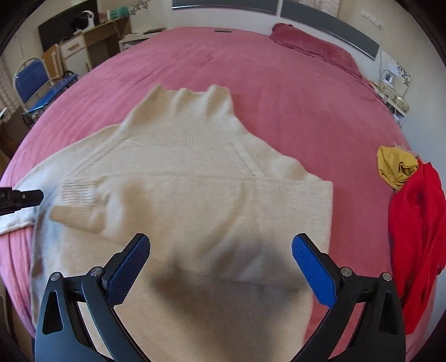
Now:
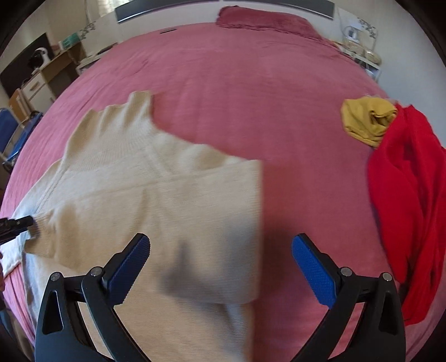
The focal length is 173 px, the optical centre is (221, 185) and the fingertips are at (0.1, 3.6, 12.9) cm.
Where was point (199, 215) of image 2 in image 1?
[291, 216]
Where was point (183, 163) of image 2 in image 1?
[275, 169]
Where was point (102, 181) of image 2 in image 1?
[185, 163]
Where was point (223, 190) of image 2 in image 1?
[309, 199]
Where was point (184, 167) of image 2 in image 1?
[276, 172]
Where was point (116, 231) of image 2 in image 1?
[208, 217]
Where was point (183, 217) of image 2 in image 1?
[278, 215]
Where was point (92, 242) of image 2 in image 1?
[172, 223]
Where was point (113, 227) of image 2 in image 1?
[205, 212]
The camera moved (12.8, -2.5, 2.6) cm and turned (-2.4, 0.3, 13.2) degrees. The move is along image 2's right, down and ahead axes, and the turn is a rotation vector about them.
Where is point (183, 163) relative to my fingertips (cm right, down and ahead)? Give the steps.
Same point in image 1: (275, 169)
Lens distortion: small
Without the rotation = (275, 169) rotated by (2.4, -0.3, -13.2) degrees = (268, 150)
Shift in x = 268 − 183 = 85 px
Pixels from centre = 268 − 221 = 47 px
Depth = (focal length × move right − pixels from centre × move ahead) / shift = (173 × 12.8 − 47 × 2.6) / 85 = (2214.4 − 122.2) / 85 = 2092.2 / 85 = 24.6 cm
Right of the camera ≈ -5.5 cm
Down from the camera ≈ -3.3 cm
From the fingertips = (right, down, depth) − fingertips = (-5.5, -3.3, 24.6) − (0.1, 3.6, 12.9) = (-5.6, -6.9, 11.7) cm
Is that point where the fingertips would close? no
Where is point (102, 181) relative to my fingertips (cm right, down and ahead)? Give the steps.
Same point in image 1: (185, 163)
Lens distortion: too large to triangulate
Depth ≈ 22.9 cm
Right of the camera ≈ -18.9 cm
Down from the camera ≈ -0.7 cm
From the fingertips = (right, down, depth) − fingertips = (-18.9, -0.7, 22.9) − (0.1, 3.6, 12.9) = (-19.0, -4.3, 10.0) cm
Is that point where the fingertips would close? no
